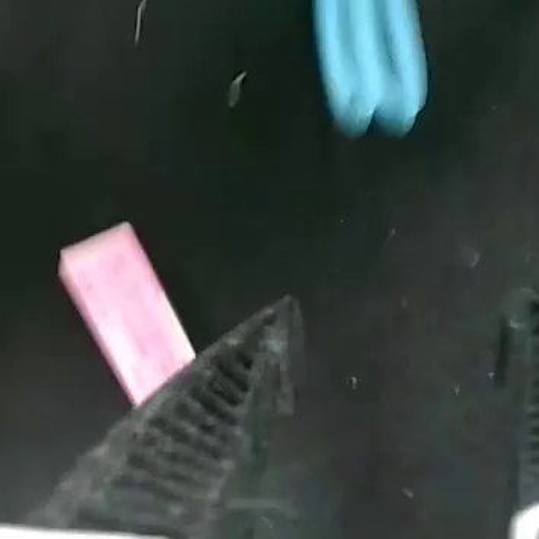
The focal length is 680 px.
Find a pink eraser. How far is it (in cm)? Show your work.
Location: (124, 329)
Edge pixels: (90, 332), (166, 294)
Span in pixels = sqrt((166 - 90)**2 + (332 - 294)**2) = 85 px
True span ~ 1.9 cm
Distance = focal length * true span / span in pixels = 680 * 1.9 / 85 = 15.2 cm
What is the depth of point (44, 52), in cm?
16.3
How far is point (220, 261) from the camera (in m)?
0.172
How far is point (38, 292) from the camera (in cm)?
16.1
